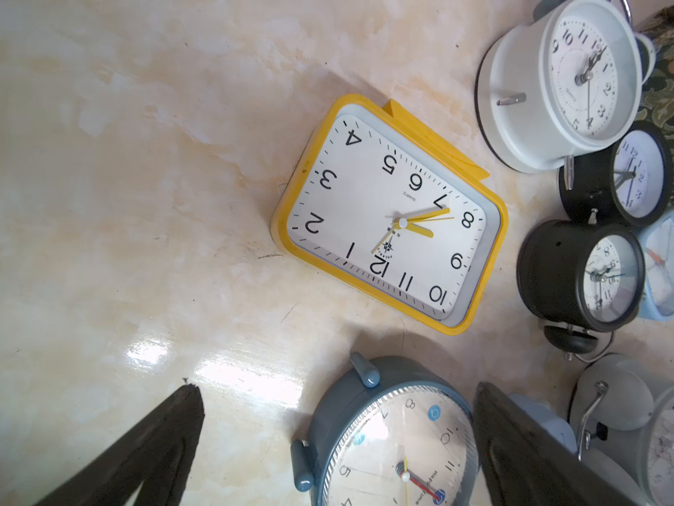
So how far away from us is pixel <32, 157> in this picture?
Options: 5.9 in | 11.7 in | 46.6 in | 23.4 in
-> 5.9 in
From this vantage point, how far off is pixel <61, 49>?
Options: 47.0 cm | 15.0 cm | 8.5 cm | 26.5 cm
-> 15.0 cm
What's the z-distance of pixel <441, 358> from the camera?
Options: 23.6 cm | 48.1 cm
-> 23.6 cm
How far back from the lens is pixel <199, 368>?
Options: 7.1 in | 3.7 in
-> 7.1 in
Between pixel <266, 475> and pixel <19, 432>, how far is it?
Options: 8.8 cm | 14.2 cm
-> 14.2 cm
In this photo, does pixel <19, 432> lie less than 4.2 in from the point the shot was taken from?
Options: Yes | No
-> No
